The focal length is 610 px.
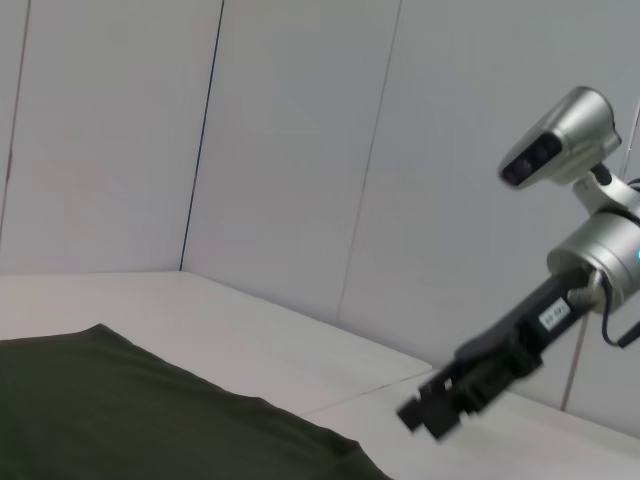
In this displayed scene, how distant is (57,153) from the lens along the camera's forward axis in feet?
3.129

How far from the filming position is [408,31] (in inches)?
37.57

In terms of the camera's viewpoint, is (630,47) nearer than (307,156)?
Yes

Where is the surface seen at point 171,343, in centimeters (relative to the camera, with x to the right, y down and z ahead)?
(-17.9, 12.6, 77.3)

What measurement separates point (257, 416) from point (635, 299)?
49.1cm

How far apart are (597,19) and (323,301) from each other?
578 millimetres

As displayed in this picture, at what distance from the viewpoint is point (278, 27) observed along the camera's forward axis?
3.581 feet

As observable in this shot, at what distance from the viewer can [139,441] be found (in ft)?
1.675

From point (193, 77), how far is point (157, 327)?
524 mm

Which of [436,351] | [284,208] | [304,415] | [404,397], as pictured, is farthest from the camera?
[284,208]

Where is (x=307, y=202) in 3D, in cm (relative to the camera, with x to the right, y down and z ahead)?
(-1.0, -7.2, 105.7)

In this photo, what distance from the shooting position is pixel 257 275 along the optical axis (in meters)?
1.115

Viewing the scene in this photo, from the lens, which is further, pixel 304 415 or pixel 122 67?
pixel 122 67

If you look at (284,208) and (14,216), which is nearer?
(14,216)

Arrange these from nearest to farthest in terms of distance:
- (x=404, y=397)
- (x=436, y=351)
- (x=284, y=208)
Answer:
1. (x=404, y=397)
2. (x=436, y=351)
3. (x=284, y=208)

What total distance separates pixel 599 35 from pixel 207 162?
0.699 meters

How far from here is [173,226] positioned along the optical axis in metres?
1.171

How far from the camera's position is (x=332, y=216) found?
1.029m

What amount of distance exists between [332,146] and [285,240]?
18.6 centimetres

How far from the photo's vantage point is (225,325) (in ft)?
2.951

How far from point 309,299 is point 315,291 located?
19mm

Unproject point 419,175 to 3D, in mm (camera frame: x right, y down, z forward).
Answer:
(164, -106, 940)

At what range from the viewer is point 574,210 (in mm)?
810
